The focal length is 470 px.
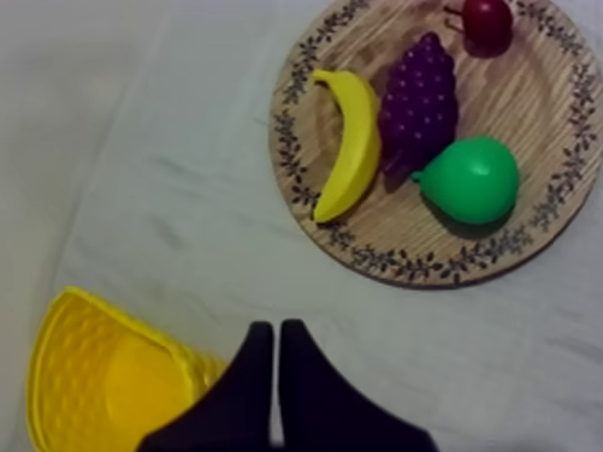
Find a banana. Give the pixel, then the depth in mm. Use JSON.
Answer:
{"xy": [353, 144], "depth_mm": 397}

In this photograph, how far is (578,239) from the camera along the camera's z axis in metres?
0.331

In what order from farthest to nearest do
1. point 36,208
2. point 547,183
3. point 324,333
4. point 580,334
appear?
point 36,208
point 324,333
point 547,183
point 580,334

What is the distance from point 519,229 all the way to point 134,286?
424 mm

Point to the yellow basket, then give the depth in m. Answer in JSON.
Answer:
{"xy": [95, 384], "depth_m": 0.496}

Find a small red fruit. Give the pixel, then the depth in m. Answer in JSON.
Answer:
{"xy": [485, 23], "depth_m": 0.360}

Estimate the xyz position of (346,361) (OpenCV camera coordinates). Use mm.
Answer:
(40, 120, 401)

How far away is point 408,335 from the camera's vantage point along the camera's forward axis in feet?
1.251

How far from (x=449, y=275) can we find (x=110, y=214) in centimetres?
42.8

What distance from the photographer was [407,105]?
0.365 metres

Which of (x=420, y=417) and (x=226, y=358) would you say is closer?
(x=420, y=417)

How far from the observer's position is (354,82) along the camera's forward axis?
41.5cm

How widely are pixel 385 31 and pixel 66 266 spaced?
51.4 centimetres

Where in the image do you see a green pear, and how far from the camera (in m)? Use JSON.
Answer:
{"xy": [472, 180], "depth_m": 0.326}

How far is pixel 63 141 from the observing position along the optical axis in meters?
0.558

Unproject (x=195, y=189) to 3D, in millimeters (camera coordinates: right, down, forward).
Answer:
(-119, -42, 517)

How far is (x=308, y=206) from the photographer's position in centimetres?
43.8

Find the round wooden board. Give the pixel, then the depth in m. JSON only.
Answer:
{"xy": [549, 107], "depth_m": 0.355}

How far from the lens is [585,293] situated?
12.61 inches

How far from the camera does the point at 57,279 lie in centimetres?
60.2

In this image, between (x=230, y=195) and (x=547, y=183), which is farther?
(x=230, y=195)

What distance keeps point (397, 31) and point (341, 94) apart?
103 millimetres
